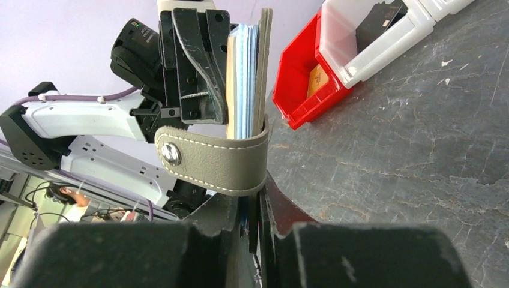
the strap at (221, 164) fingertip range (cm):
6
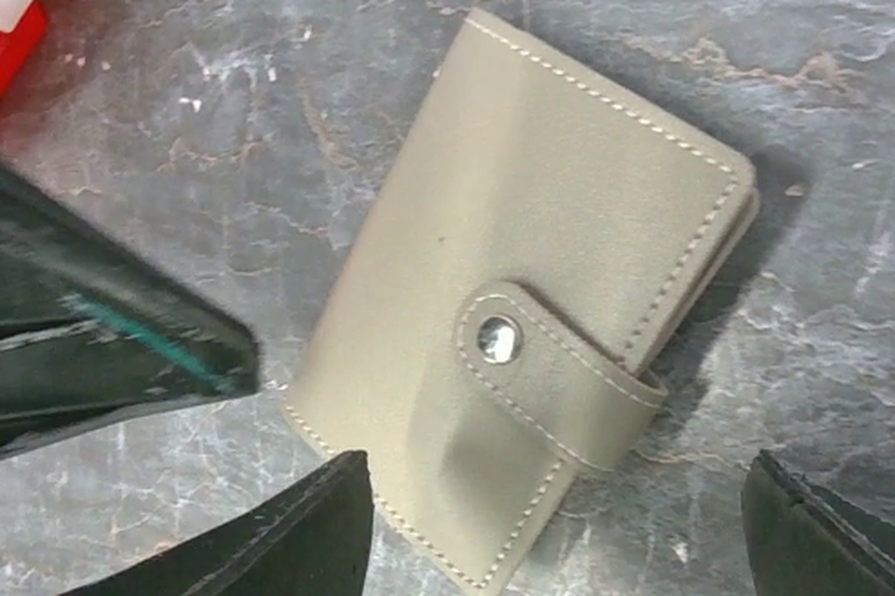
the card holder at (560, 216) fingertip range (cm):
5
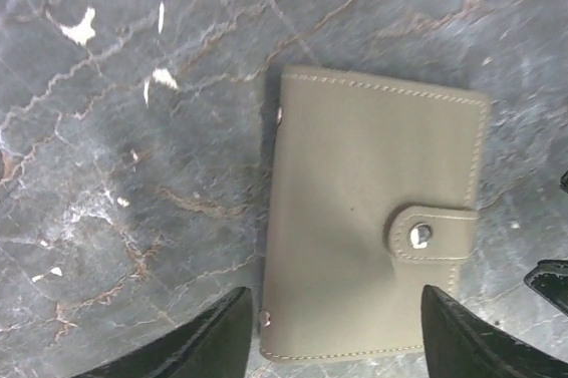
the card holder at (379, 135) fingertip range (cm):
6
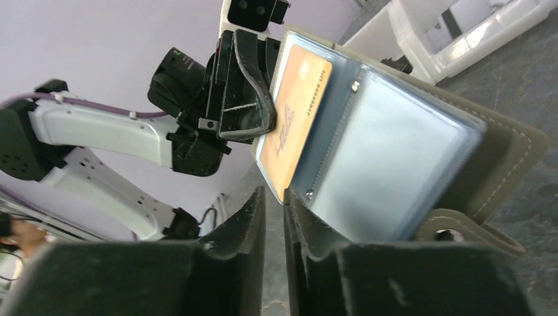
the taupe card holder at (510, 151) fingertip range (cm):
10
